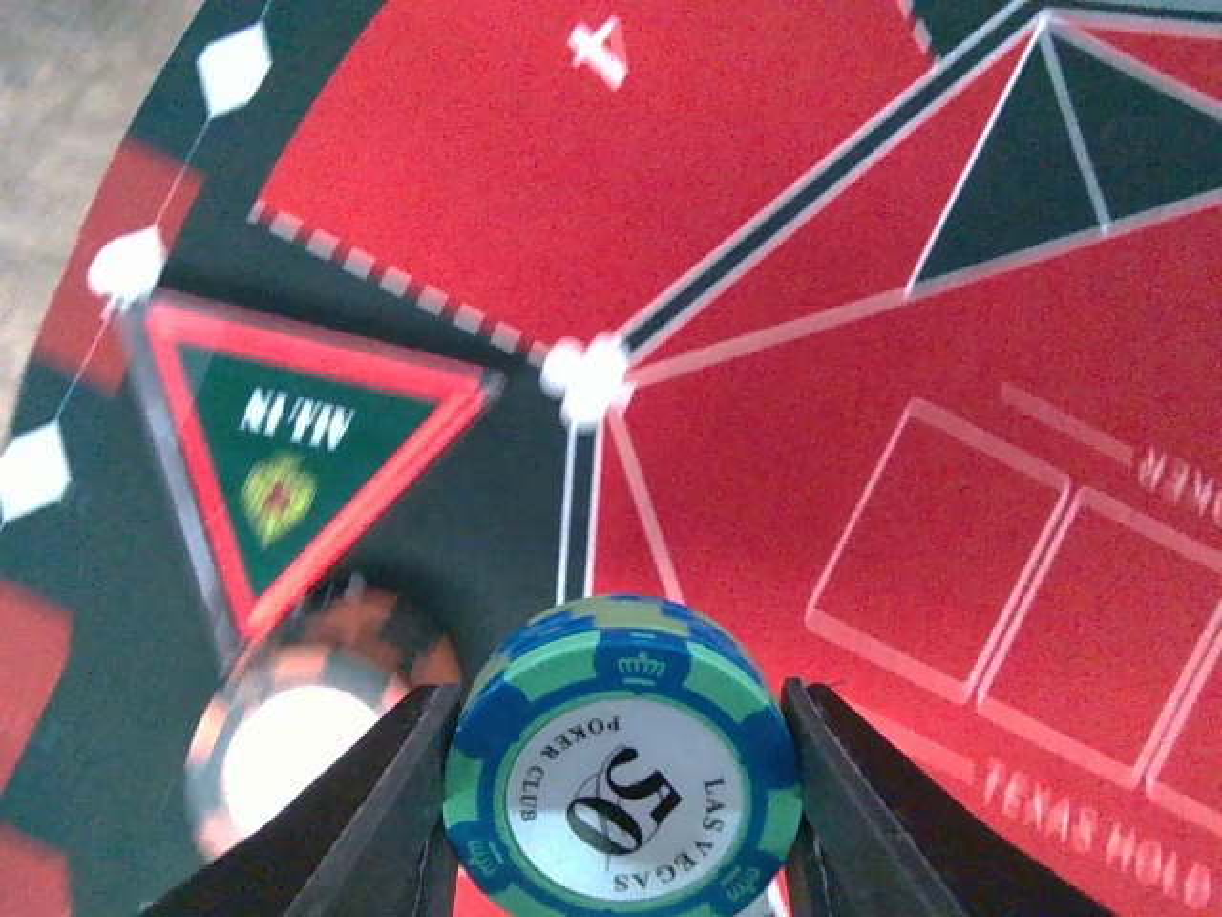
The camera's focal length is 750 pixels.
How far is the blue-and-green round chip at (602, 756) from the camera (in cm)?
7.2
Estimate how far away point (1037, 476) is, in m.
0.141
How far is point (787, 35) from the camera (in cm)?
14.0
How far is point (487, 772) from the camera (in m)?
0.068
